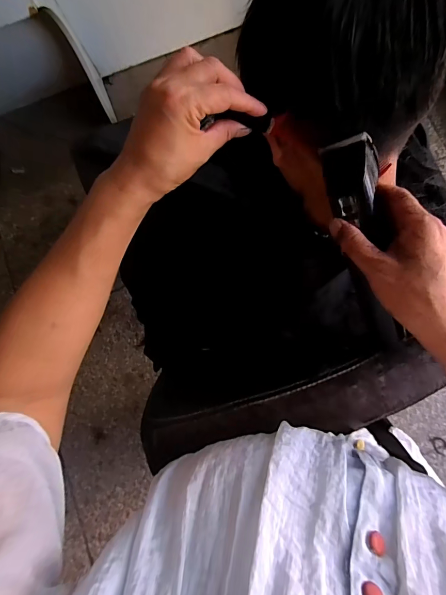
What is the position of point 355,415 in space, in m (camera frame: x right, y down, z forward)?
(0.140, 0.118, 0.371)

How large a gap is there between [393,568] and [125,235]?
0.269 metres

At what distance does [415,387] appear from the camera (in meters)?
0.372

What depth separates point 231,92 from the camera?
0.742ft

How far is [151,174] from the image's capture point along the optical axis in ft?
0.794

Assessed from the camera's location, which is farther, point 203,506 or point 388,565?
point 203,506

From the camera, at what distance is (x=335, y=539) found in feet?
0.697

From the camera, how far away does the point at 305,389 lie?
1.242 ft

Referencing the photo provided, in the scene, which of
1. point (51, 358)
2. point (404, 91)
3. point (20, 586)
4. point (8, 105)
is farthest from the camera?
point (8, 105)

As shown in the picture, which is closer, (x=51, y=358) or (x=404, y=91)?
(x=404, y=91)

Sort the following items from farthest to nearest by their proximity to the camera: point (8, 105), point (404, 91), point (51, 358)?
point (8, 105), point (51, 358), point (404, 91)

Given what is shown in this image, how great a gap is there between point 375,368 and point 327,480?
17.8cm

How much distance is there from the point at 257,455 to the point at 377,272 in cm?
15.5

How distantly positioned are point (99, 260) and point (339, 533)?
0.243m

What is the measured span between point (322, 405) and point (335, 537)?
166 mm

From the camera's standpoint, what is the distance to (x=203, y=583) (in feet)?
0.647

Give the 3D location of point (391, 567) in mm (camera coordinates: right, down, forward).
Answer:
(91, 142, 202)

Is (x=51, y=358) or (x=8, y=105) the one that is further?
(x=8, y=105)

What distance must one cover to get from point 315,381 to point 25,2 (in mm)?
1027

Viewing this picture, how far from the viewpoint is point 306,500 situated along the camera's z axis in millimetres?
228

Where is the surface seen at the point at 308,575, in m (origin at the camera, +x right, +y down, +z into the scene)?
(0.044, 0.137, 0.193)

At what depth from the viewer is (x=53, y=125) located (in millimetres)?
1379

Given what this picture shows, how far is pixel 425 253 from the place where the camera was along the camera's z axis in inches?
8.83
